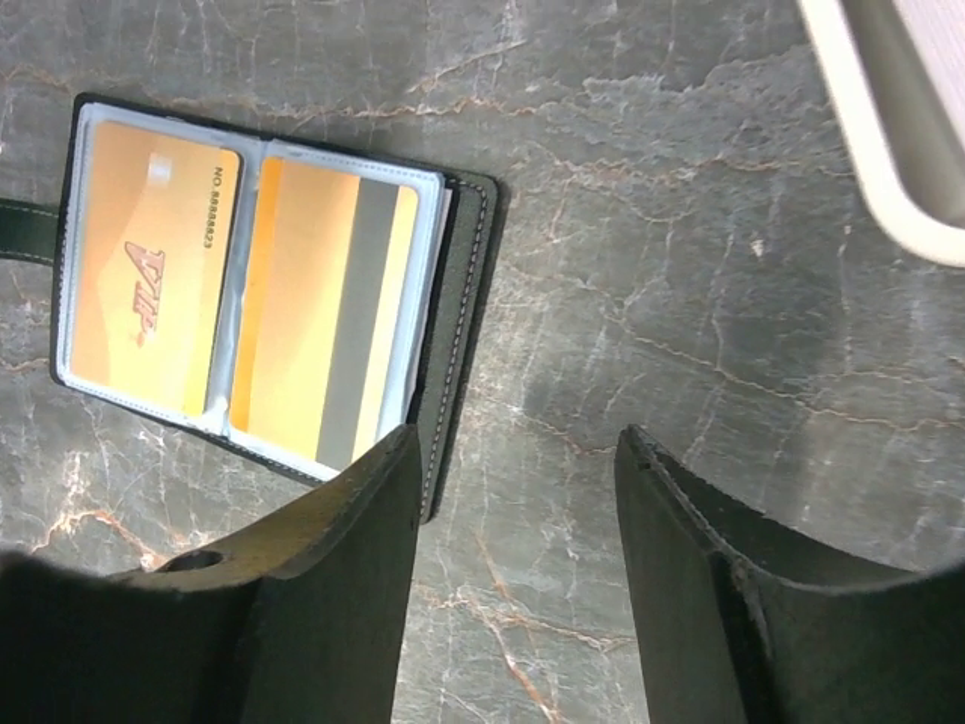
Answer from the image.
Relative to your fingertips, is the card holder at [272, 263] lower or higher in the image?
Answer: The card holder at [272, 263] is higher in the image.
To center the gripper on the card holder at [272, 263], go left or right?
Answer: The lateral correction needed for the card holder at [272, 263] is to the left.
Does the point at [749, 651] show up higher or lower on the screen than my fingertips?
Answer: The point at [749, 651] is lower in the picture.
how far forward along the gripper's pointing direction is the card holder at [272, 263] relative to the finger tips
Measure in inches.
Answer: Moving straight along its axis, the tool tip reaches the level of the card holder at [272, 263] after 2.5in.
